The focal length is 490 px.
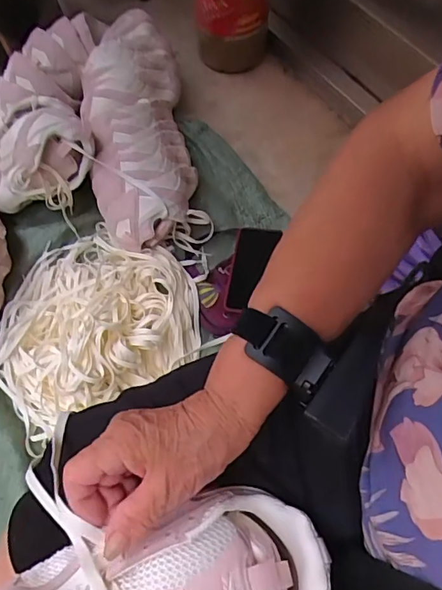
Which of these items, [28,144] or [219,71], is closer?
[28,144]

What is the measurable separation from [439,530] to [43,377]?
0.59 metres

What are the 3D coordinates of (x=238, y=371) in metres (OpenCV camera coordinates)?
(0.011, 0.047, 0.301)

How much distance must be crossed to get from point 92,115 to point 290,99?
1.529 feet

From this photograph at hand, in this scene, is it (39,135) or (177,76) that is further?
(177,76)

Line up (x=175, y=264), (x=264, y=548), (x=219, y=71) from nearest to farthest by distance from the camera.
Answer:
(x=264, y=548)
(x=175, y=264)
(x=219, y=71)

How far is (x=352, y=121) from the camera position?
3.600 ft

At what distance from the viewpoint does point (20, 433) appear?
27.69 inches

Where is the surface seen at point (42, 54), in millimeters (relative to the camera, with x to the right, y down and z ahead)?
(-334, -449, 925)

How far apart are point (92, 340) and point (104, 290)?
0.293ft

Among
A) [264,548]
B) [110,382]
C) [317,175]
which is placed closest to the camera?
[264,548]

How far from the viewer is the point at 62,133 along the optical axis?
2.532 ft

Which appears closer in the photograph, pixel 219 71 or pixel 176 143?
pixel 176 143

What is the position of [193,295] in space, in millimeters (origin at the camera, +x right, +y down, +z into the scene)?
(-44, 1, 806)

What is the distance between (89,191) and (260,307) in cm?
62.4

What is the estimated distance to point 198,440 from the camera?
0.29 meters

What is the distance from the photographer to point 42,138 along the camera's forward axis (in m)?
0.75

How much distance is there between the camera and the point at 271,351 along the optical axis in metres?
0.30

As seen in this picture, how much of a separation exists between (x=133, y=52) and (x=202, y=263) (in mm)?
450

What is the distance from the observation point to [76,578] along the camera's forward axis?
312 millimetres

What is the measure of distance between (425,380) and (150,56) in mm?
892

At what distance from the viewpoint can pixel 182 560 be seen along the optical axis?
29.7cm

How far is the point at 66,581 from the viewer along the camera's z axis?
313mm
